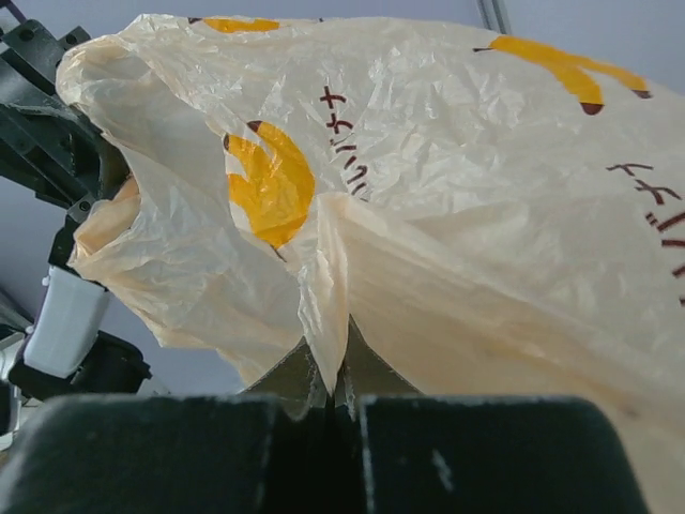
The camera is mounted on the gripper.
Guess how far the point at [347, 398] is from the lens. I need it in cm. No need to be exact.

Around 7 cm.

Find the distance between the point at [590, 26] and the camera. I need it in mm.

Approximately 583 mm.

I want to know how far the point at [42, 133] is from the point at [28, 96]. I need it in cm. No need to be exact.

Estimated: 2 cm.

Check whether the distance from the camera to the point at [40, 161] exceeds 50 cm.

no

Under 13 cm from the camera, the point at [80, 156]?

no

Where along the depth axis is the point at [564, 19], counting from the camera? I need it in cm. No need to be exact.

The depth is 62 cm.

